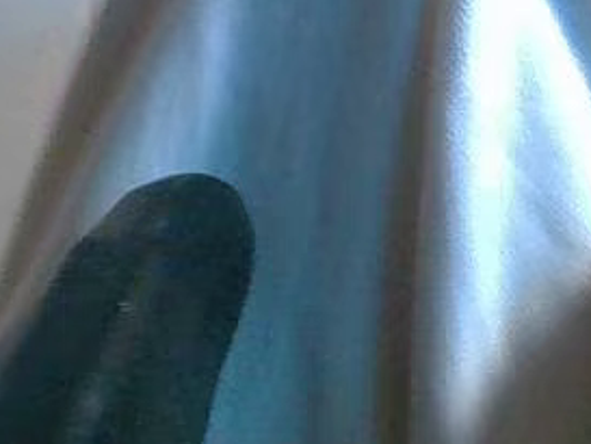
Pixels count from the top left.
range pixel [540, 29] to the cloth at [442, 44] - 14 mm
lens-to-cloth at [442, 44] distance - 98 mm
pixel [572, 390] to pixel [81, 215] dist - 59 mm
